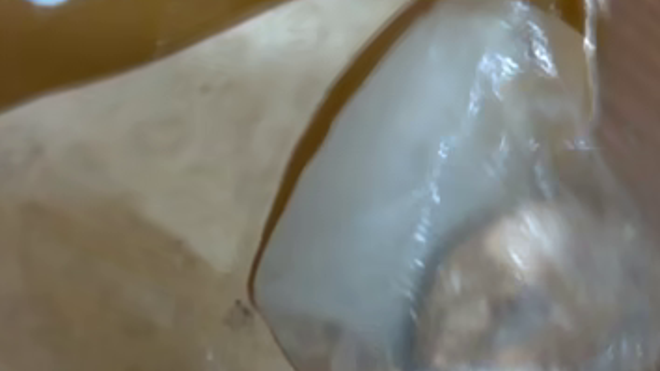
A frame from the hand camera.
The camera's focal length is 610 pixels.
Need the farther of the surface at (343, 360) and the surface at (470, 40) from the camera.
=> The surface at (470, 40)
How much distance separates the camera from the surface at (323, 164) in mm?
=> 160 millimetres
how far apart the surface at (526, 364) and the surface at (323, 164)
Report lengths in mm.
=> 74 millimetres
